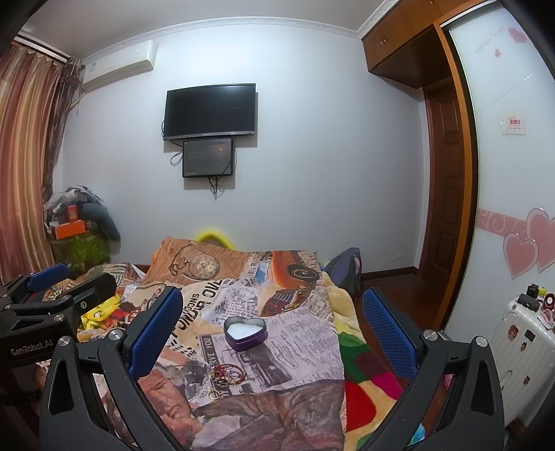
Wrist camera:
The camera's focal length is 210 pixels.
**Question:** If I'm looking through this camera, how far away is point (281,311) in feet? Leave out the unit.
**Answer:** 1.9

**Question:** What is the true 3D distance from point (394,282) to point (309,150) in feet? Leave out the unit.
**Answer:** 4.9

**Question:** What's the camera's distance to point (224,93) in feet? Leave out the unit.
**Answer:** 4.5

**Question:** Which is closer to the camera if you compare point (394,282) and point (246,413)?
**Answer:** point (246,413)

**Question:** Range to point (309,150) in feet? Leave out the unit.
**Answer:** 5.3

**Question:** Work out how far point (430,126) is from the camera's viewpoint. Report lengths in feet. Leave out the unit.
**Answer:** 4.9

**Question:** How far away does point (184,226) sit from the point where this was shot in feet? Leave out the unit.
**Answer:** 5.4

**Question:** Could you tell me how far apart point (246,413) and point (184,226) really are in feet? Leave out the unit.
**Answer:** 5.2

